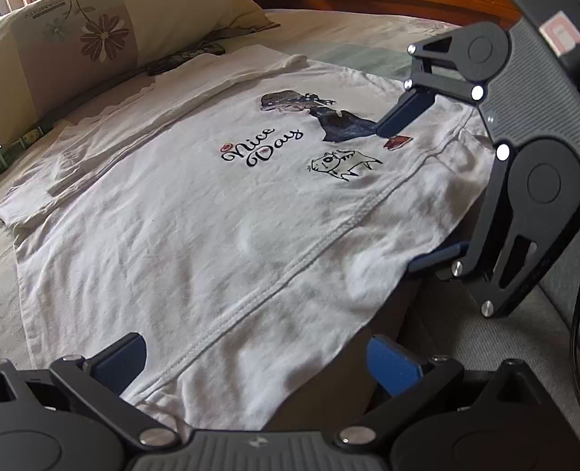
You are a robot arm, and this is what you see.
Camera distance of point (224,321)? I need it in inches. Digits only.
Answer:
7.4
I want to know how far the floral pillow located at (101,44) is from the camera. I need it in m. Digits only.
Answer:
0.510
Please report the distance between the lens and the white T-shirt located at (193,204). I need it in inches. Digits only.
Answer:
10.4
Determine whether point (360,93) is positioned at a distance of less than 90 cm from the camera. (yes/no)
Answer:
yes
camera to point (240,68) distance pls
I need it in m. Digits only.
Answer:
0.462
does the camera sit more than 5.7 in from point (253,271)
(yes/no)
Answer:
yes
